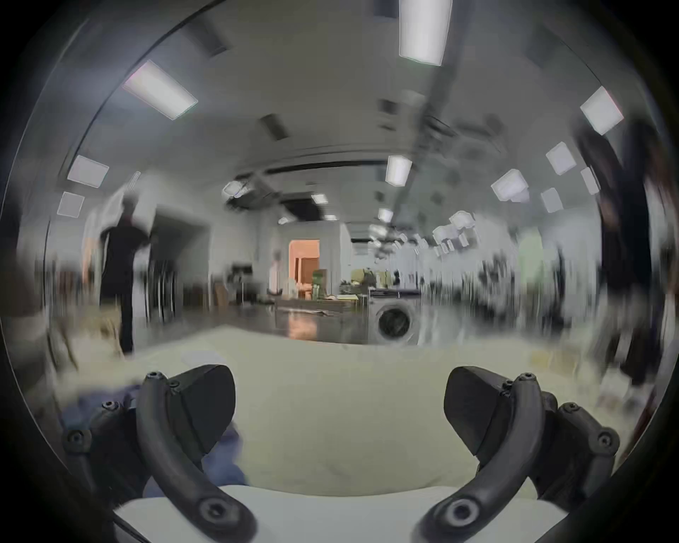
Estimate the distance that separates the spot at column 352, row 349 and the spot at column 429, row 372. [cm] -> 43.9
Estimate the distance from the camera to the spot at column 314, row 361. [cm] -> 80.7
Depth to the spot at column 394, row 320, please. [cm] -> 214.1
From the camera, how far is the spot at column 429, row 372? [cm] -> 81.8
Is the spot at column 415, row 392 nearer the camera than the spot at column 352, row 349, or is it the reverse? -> spot at column 415, row 392
